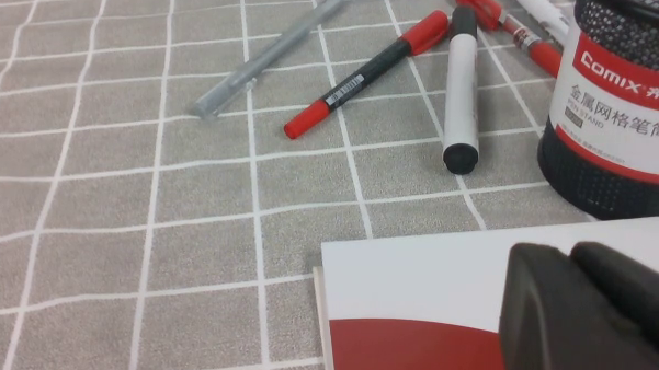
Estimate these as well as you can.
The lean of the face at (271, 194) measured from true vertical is 90°.
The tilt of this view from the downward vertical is 46°.
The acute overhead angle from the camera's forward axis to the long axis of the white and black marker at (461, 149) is 10°.
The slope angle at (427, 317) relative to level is 1°.
